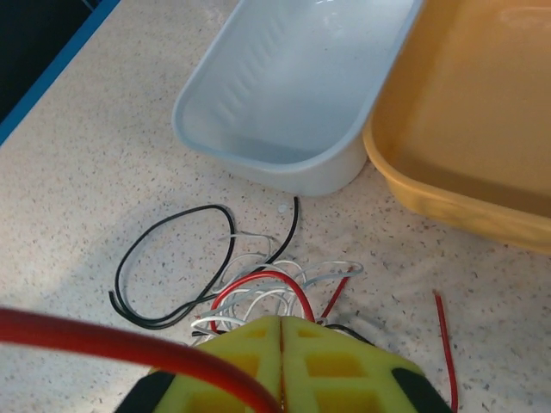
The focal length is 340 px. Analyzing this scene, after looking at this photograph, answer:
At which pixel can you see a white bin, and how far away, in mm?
(293, 95), 319 mm

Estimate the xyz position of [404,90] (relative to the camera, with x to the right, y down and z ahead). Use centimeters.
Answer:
(9.1, -8.5, 24.0)

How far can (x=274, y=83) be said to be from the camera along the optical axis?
334 mm

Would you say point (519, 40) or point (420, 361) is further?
point (519, 40)

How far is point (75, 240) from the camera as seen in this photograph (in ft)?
1.136

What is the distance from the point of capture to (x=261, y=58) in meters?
0.333

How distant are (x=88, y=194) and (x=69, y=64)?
10.73 inches

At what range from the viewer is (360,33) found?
12.61 inches

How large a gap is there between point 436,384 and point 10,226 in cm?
46.0

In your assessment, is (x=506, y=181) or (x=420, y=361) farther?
(x=506, y=181)

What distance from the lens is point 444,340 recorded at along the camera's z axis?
19.9cm

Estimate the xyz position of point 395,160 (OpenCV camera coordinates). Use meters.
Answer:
(0.088, -0.037, 0.250)

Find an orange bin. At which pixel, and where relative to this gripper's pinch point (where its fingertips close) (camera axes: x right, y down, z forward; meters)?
[482,113], offset (0.151, -0.106, 0.154)

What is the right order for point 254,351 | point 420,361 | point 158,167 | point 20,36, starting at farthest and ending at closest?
1. point 20,36
2. point 158,167
3. point 420,361
4. point 254,351

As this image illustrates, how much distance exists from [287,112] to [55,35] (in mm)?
485

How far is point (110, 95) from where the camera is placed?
1.426 feet

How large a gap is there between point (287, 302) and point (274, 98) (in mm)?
195

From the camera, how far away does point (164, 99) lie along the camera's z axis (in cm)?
39.1

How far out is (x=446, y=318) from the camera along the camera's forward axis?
205mm
